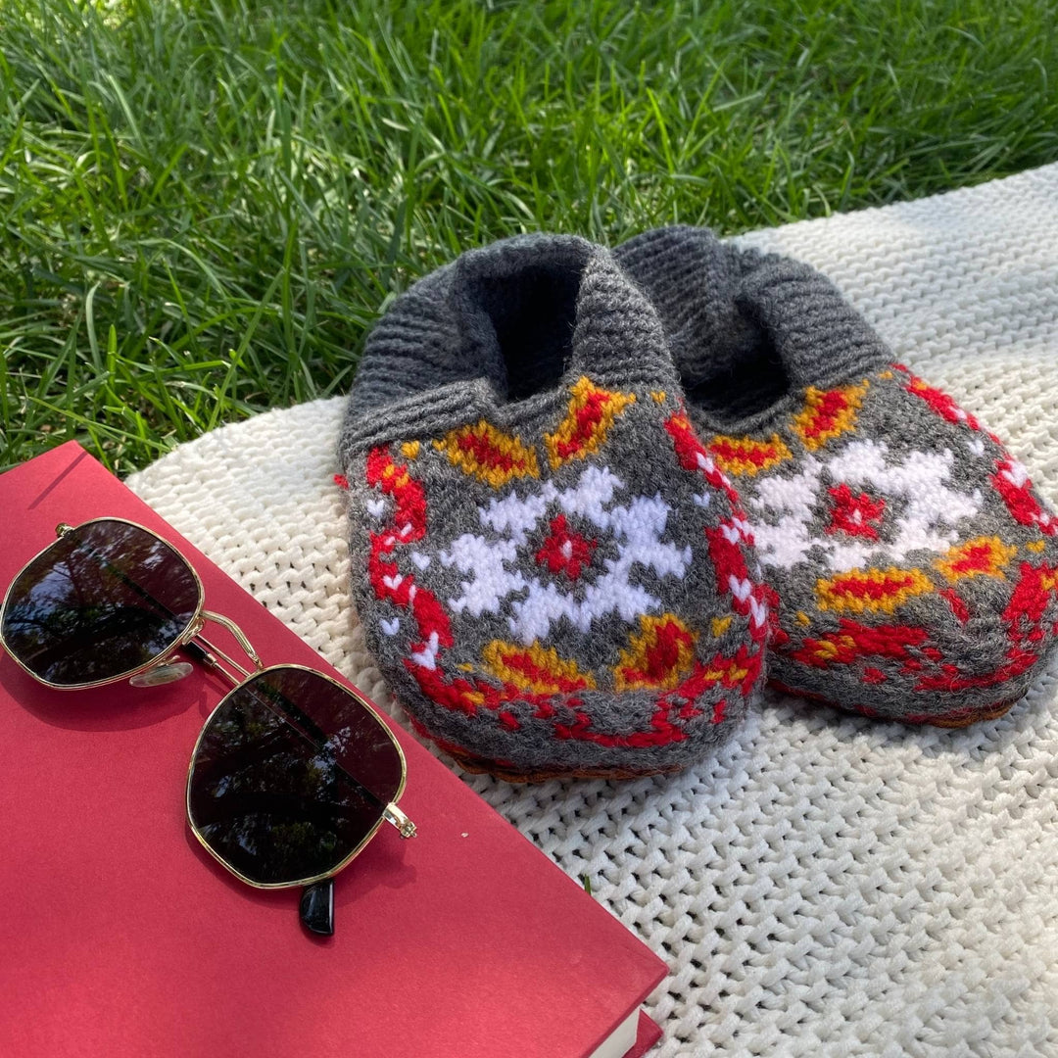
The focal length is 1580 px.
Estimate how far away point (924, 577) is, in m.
0.451
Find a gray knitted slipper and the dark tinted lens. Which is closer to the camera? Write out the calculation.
Gray knitted slipper: at (547, 524), depth: about 46.0 cm
Dark tinted lens: at (291, 778), depth: about 39.5 cm
Depths: 39.5 < 46.0
Closer to the camera: dark tinted lens
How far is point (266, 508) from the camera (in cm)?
50.1
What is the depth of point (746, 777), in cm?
44.9
